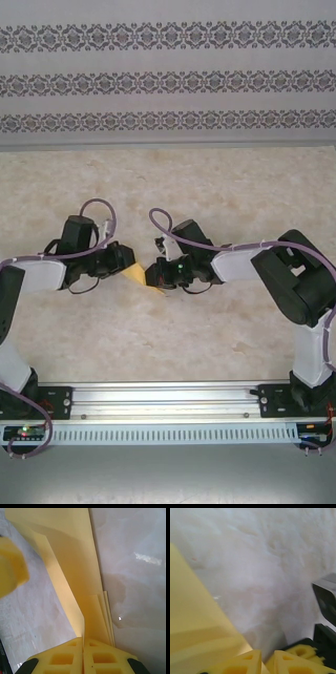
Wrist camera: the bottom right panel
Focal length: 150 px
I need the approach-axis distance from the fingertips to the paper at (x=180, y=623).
10 millimeters
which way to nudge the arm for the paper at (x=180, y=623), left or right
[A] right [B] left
[B] left
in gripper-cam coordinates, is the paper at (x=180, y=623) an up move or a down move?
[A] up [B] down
[A] up
